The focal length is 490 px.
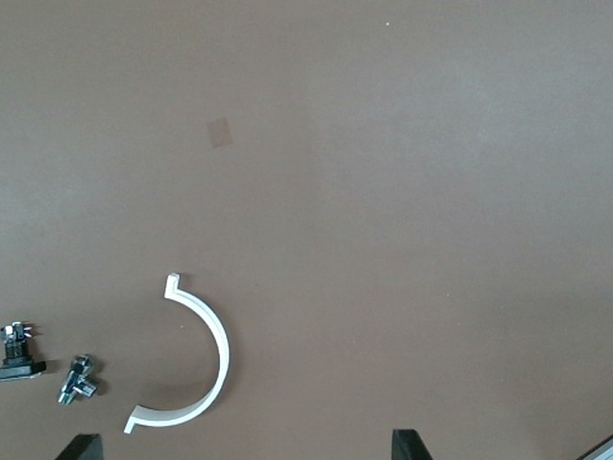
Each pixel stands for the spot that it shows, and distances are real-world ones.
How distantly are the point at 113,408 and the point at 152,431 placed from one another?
2.10 inches

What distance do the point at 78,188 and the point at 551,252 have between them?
1.749 feet

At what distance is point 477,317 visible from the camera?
1.830 feet

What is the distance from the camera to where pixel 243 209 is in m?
0.546

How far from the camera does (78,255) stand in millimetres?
544

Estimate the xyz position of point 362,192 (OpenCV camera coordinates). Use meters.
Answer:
(0.061, -0.041, 0.548)

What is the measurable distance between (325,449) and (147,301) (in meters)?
0.270

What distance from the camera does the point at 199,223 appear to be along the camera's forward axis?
0.545m

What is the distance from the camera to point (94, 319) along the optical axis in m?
0.548

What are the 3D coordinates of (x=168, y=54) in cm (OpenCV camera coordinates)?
(-15.0, -19.0, 53.6)

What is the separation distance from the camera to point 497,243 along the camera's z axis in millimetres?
554

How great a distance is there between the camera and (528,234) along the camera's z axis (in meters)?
0.554

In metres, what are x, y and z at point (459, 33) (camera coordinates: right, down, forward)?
(0.163, -0.209, 0.542)

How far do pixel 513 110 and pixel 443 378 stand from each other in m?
0.307

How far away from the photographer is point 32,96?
53.5 centimetres

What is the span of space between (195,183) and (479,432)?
0.434 m

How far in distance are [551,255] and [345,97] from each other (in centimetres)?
28.8

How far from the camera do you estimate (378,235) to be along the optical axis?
0.551 metres
